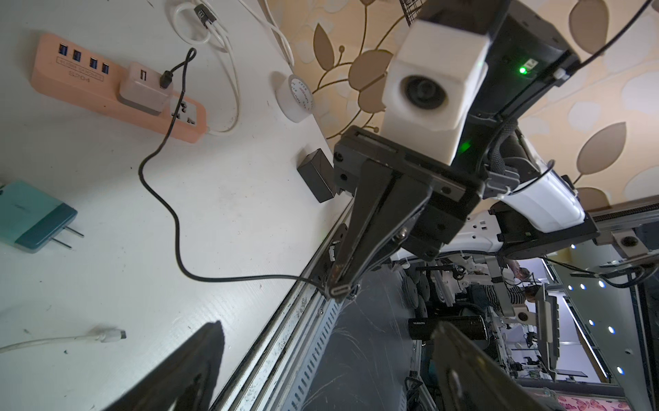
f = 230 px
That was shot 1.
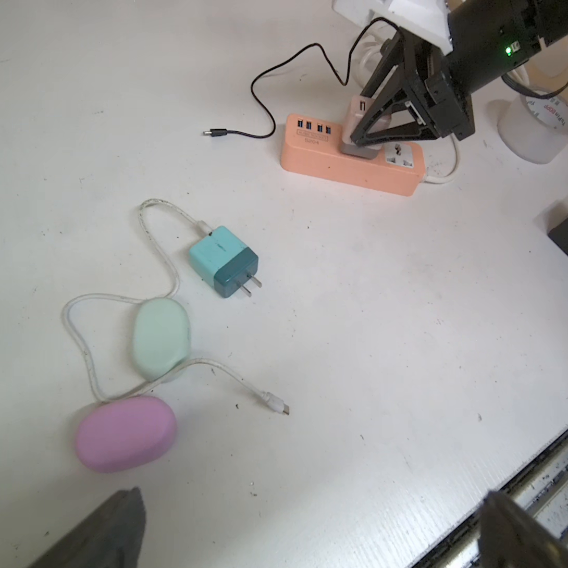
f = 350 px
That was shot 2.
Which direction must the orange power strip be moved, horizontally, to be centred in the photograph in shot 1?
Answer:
right
